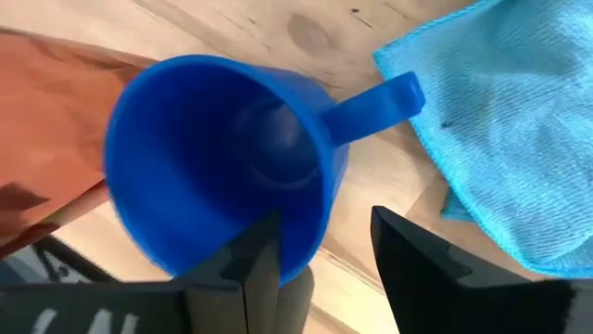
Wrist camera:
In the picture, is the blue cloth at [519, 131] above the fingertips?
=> Yes
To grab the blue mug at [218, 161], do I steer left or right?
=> Left
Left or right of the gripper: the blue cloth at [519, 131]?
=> Right
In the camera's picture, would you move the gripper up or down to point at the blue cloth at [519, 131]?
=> Up
